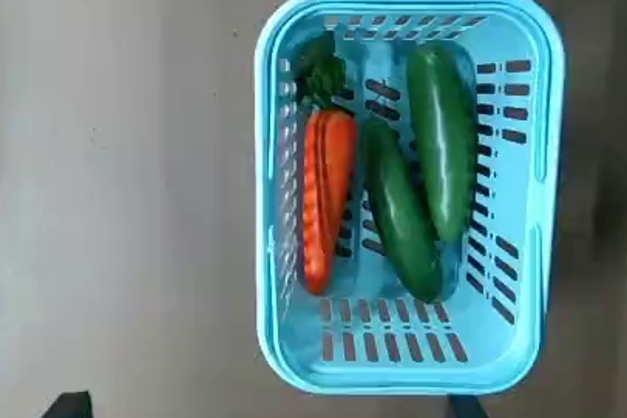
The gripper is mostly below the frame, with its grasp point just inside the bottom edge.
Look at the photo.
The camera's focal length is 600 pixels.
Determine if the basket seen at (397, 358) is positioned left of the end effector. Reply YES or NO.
NO
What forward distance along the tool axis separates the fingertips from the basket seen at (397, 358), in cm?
The basket seen at (397, 358) is 28.4 centimetres ahead.
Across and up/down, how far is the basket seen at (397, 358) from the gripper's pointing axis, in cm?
You'd move 7.6 centimetres to the right and 10.5 centimetres down.
